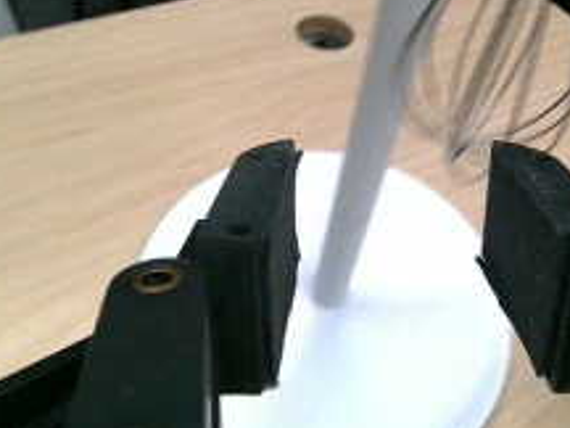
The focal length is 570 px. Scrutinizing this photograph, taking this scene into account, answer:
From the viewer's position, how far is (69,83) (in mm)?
420

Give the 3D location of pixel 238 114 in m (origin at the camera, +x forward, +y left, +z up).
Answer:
(0.414, 0.031, 0.071)

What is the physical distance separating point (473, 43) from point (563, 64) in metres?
0.084

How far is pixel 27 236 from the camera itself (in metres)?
0.343

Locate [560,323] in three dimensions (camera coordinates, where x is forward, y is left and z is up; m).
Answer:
(0.080, -0.040, -0.016)

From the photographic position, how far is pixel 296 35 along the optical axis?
0.477 metres

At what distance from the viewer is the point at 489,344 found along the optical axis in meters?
0.306

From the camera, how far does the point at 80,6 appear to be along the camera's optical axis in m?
1.380

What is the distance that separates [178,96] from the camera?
1.379 feet

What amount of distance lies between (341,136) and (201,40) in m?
0.144

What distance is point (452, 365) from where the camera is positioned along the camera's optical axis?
0.980 feet

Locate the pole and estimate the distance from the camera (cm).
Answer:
[378, 112], 20.9 cm

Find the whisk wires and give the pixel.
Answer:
(510, 46)

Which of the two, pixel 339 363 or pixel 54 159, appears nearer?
pixel 339 363

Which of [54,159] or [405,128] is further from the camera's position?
[405,128]

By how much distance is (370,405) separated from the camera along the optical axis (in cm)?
28.4

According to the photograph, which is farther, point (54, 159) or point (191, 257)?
point (54, 159)

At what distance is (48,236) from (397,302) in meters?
0.201

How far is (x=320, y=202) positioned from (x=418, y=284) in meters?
0.079
